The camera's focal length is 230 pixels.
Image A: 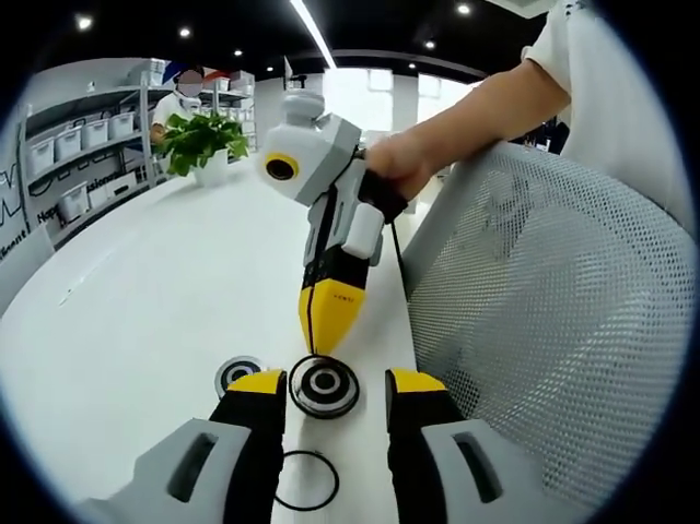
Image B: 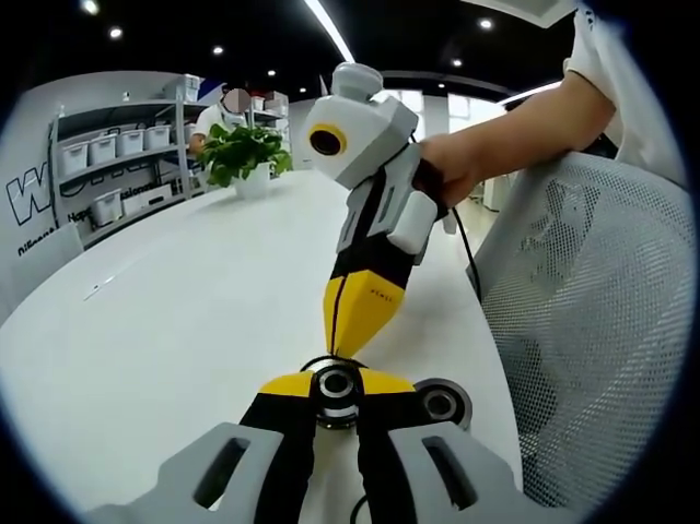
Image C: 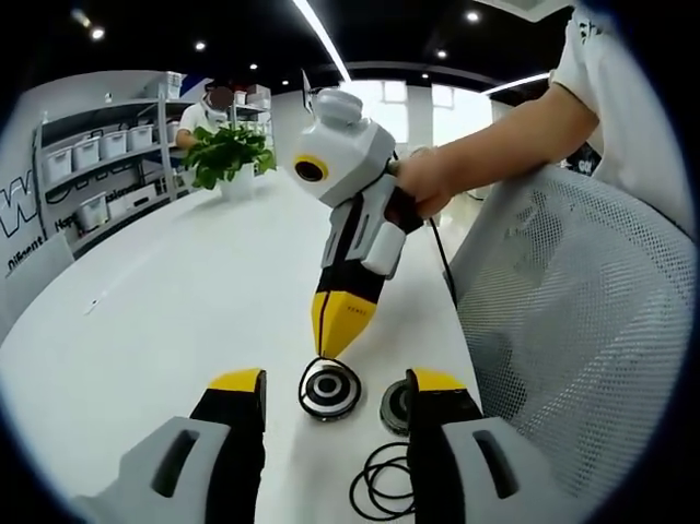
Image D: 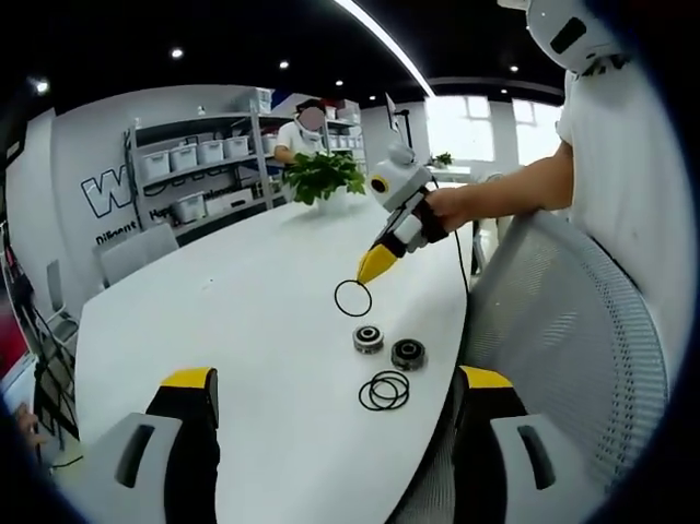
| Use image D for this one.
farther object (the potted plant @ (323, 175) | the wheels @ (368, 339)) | the potted plant |
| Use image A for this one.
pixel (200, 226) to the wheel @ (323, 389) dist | 41.0 centimeters |
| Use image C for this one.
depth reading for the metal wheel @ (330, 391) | 14.1 centimeters |
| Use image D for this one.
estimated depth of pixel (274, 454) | 16.8 centimeters |
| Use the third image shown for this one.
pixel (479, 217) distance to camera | 26.3 centimeters |
